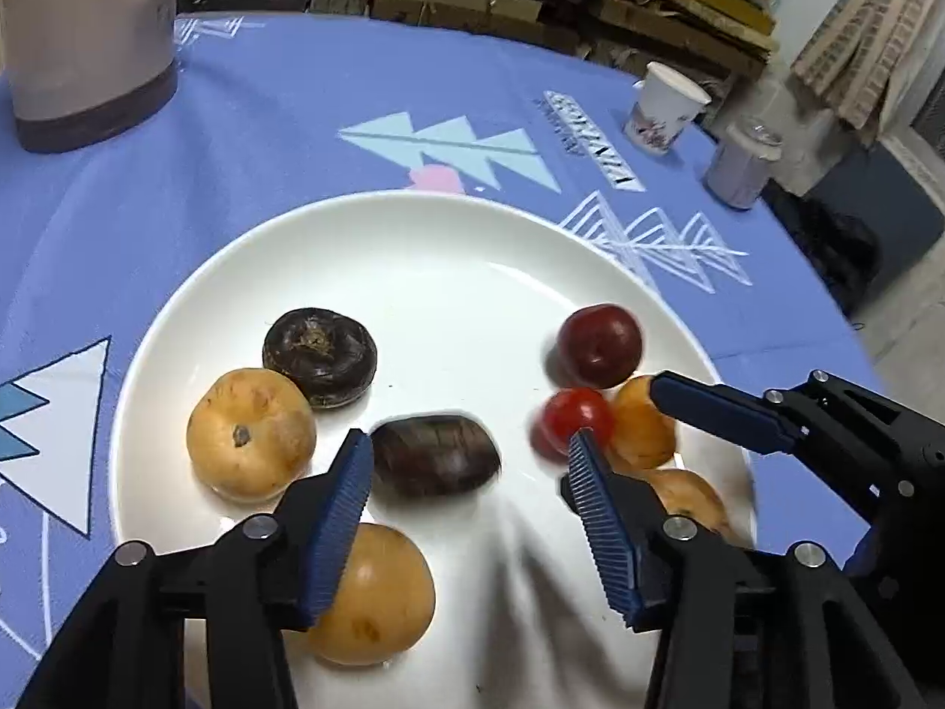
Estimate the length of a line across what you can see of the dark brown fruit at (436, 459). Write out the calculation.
Actual span ≈ 2.6 cm
Endpoints: (430, 414), (443, 499)
Span in the image = √((443 − 430)² + (499 − 414)²) = 86 px
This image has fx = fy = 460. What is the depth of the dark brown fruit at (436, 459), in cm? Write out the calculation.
Distance from the camera = focal length × actual span ÷ span in the image = 460 × 2.6 ÷ 86 = 13.9 cm
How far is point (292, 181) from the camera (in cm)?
25.8
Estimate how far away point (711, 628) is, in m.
0.050
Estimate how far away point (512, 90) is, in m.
0.430
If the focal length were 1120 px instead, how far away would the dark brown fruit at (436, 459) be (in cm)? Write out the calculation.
Distance from the camera = focal length × actual span ÷ span in the image = 1120 × 2.6 ÷ 86 = 33.9 cm
